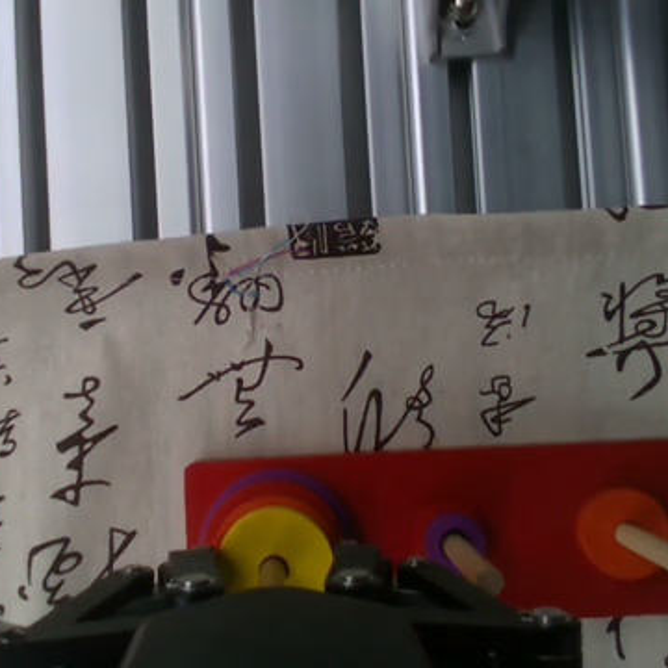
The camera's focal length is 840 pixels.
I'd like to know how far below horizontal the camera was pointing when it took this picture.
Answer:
Approx. 86 deg
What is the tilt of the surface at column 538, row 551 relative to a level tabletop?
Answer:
Approx. 2 deg
